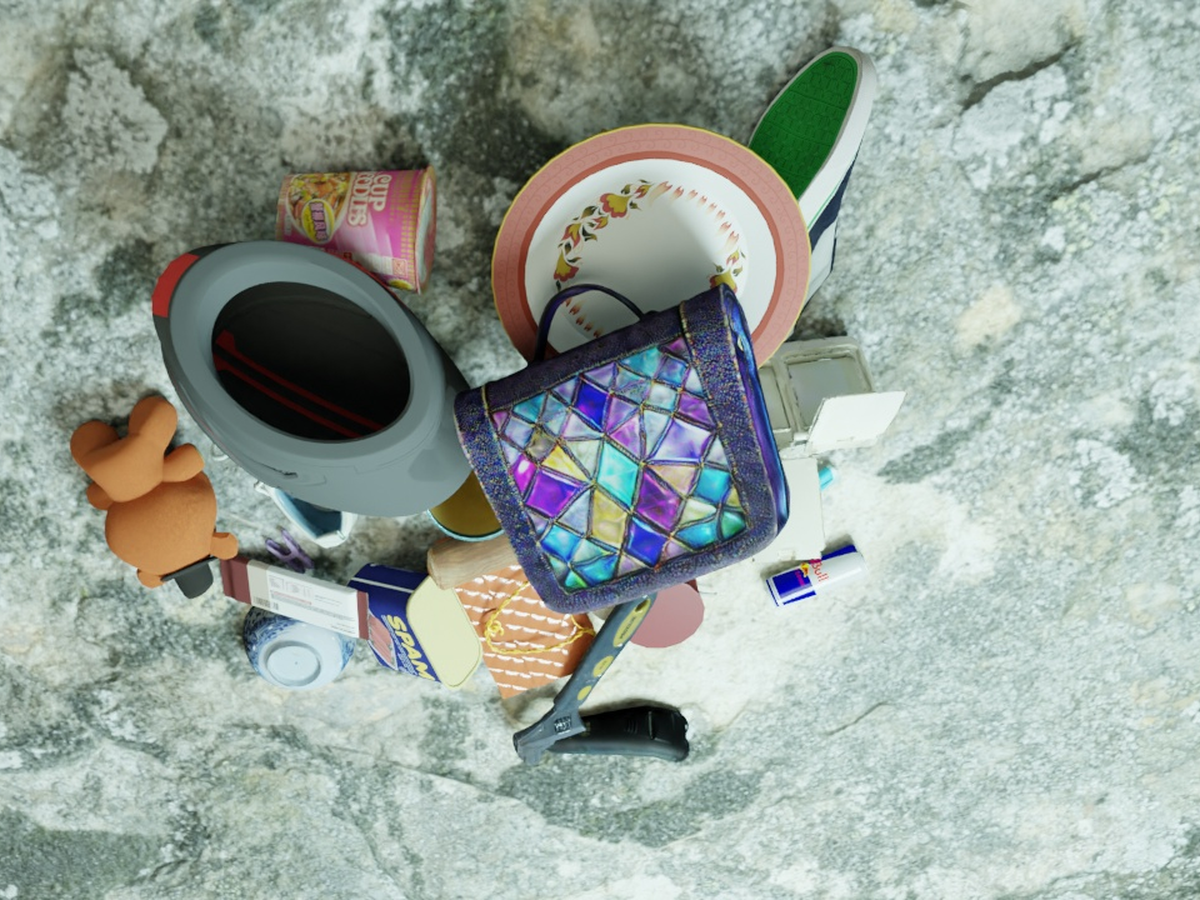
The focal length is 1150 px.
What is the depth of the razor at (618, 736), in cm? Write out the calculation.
Edges: (551, 746), (688, 756)
Actual span across the view ≈ 14.1 cm
Span in pixels = sqrt((688 - 551)^2 + (756 - 746)^2) = 137 px
Depth = focal length * actual span / span in pixels = 1150 * 14.1 / 137 = 118.4 cm
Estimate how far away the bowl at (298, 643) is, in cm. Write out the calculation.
Edges: (242, 628), (349, 661)
Actual span across the view ≈ 10.8 cm
Span in pixels = sqrt((349 - 242)^2 + (661 - 628)^2) = 112 px
Depth = focal length * actual span / span in pixels = 1150 * 10.8 / 112 = 110.9 cm
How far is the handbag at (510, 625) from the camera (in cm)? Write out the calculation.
Edges: (447, 538), (535, 689)
Actual span across the view ≈ 16.4 cm
Span in pixels = sqrt((535 - 447)^2 + (689 - 538)^2) = 175 px
Depth = focal length * actual span / span in pixels = 1150 * 16.4 / 175 = 107.8 cm
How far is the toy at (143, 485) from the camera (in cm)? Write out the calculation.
Edges: (133, 407), (208, 588)
Actual span across the view ≈ 16.9 cm
Span in pixels = sqrt((208 - 133)^2 + (588 - 407)^2) = 196 px
Depth = focal length * actual span / span in pixels = 1150 * 16.9 / 196 = 99.2 cm
